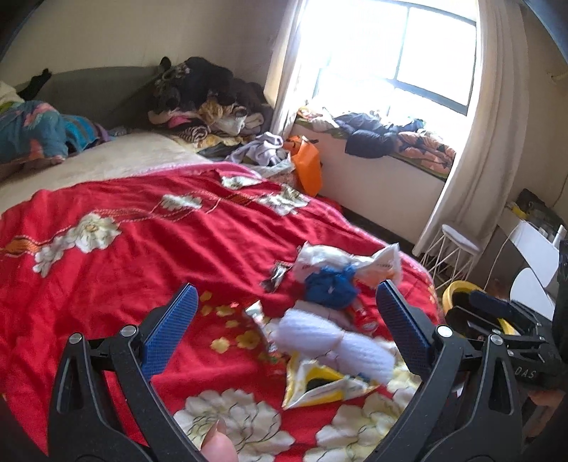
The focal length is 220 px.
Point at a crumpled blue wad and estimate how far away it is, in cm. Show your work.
Location: (330, 288)
Edge pixels: (304, 290), (355, 286)
Size in pixels = √((355 - 304)² + (290 - 286)²) = 51 px
Actual size ≈ 7.2 cm
Distance from the camera = focal length × actual size / size in pixels = 220 × 7.2 / 51 = 31.1 cm
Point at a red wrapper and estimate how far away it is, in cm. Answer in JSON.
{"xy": [366, 318], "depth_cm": 25.8}
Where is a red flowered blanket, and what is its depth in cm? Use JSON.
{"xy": [142, 231], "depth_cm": 35.1}
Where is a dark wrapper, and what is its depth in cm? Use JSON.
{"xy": [277, 277], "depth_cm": 30.7}
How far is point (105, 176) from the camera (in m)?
0.593
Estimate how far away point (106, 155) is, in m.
0.797
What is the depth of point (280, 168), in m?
1.493
